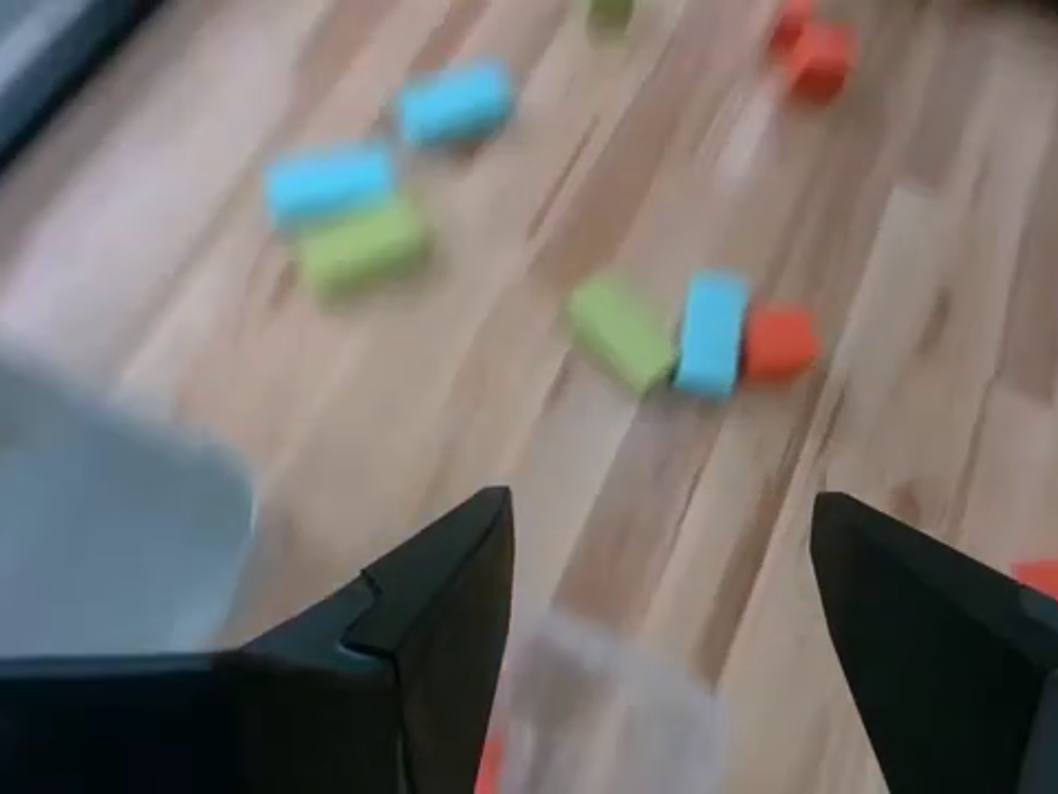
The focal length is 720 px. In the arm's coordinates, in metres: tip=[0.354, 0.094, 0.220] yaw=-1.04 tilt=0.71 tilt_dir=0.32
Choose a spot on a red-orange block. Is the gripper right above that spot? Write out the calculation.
Red-orange block: pixel (779, 342)
Where the gripper would land: (555, 615)
Error right in the picture ≈ 0.106 m
Error up in the picture ≈ 0.130 m
Picture right, in the arm's axes = (cos(yaw), sin(yaw)) = (cos(-1.04), sin(-1.04)) = (0.506, -0.862)
Picture up, in the arm's axes = (-sin(yaw), cos(yaw)) = (0.862, 0.506)
Move = error right × picture right + error up × picture up = 0.106 × (0.506, -0.862) + 0.130 × (0.862, 0.506) = (0.166, -0.026) m
New position = tip + move = (0.354, 0.094) + (0.166, -0.026) = (0.520, 0.068) m
Length of the move = √(0.166² + (-0.026)²) = 0.168 m
Lined up (within 0.02 m)? 0.168 ≥ 0.02, so no
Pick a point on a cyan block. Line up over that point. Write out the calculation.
Cyan block: pixel (322, 184)
Where the gripper would land: (555, 615)
Error right in the picture ≈ -0.123 m
Error up in the picture ≈ 0.203 m
Picture right, in the arm's axes = (cos(yaw), sin(yaw)) = (cos(-1.04), sin(-1.04)) = (0.506, -0.862)
Picture up, in the arm's axes = (-sin(yaw), cos(yaw)) = (0.862, 0.506)
Move = error right × picture right + error up × picture up = -0.123 × (0.506, -0.862) + 0.203 × (0.862, 0.506) = (0.113, 0.209) m
New position = tip + move = (0.354, 0.094) + (0.113, 0.209) = (0.467, 0.303) m
Length of the move = √(0.113² + 0.209²) = 0.238 m
Lined up already (within 0.02 m)? 0.238 ≥ 0.02, so no
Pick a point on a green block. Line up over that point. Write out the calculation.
Green block: pixel (622, 334)
Where the gripper would land: (555, 615)
Error right in the picture ≈ 0.028 m
Error up in the picture ≈ 0.135 m
Picture right, in the arm's axes = (cos(yaw), sin(yaw)) = (cos(-1.04), sin(-1.04)) = (0.506, -0.862)
Picture up, in the arm's axes = (-sin(yaw), cos(yaw)) = (0.862, 0.506)
Move = error right × picture right + error up × picture up = 0.028 × (0.506, -0.862) + 0.135 × (0.862, 0.506) = (0.131, 0.044) m
New position = tip + move = (0.354, 0.094) + (0.131, 0.044) = (0.485, 0.138) m
Length of the move = √(0.131² + 0.044²) = 0.138 m
Lined up already (within 0.02 m)? 0.138 ≥ 0.02, so no
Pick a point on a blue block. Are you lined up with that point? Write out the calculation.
Blue block: pixel (715, 309)
Where the gripper would land: (555, 615)
Error right in the picture ≈ 0.078 m
Error up in the picture ≈ 0.153 m
Picture right, in the arm's axes = (cos(yaw), sin(yaw)) = (cos(-1.04), sin(-1.04)) = (0.506, -0.862)
Picture up, in the arm's axes = (-sin(yaw), cos(yaw)) = (0.862, 0.506)
Move = error right × picture right + error up × picture up = 0.078 × (0.506, -0.862) + 0.153 × (0.862, 0.506) = (0.171, 0.010) m
New position = tip + move = (0.354, 0.094) + (0.171, 0.010) = (0.525, 0.104) m
Length of the move = √(0.171² + 0.010²) = 0.171 m
Lined up (within 0.02 m)? 0.171 ≥ 0.02, so no
